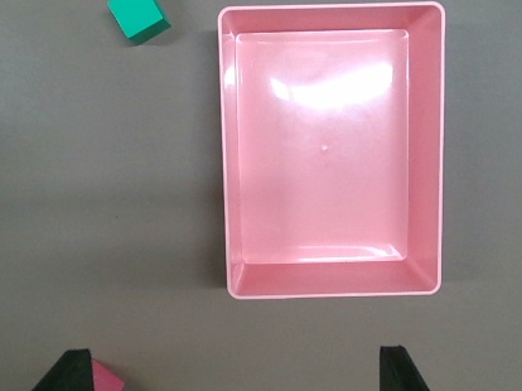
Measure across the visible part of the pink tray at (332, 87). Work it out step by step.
Actual size ~ 32.4 cm
Opposite edges: (331, 6), (337, 294)
Size in pixels = sqrt((337 - 331)**2 + (294 - 6)**2) = 288 px
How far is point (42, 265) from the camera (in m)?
0.651
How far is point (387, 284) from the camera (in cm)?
57.4
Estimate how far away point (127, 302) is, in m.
0.656
